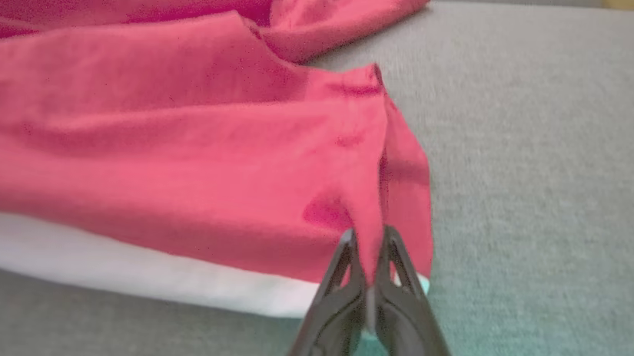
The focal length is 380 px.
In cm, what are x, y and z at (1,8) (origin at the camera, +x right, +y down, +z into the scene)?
(-16.1, -8.7, 21.6)

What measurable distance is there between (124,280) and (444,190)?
0.393 ft

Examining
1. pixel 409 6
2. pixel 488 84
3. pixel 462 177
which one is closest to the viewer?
pixel 462 177

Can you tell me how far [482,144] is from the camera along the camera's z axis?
17.3cm

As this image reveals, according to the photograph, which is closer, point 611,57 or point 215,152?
point 215,152

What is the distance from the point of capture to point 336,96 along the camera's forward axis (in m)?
0.191

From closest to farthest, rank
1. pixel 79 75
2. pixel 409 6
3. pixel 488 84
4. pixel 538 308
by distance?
1. pixel 538 308
2. pixel 79 75
3. pixel 488 84
4. pixel 409 6

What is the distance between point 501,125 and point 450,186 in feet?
0.177

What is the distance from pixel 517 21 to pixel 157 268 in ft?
0.977

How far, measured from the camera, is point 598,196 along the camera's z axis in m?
0.146

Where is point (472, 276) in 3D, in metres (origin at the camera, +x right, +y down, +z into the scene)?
(0.054, 0.035, 0.126)

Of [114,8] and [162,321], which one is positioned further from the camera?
[114,8]

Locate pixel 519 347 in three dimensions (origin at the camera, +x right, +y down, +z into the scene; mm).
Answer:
(63, 53, 108)

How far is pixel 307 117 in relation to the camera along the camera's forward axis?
0.167 metres

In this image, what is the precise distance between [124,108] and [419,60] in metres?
0.161

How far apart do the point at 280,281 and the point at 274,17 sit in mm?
187

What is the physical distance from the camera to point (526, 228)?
0.453 ft

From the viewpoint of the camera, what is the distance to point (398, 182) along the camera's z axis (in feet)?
0.480

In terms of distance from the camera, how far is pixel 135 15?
23.3cm

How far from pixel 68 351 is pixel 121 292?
0.073 ft

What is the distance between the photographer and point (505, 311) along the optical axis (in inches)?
4.58

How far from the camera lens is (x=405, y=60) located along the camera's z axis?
0.758 feet

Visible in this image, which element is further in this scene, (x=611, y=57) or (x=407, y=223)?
(x=611, y=57)
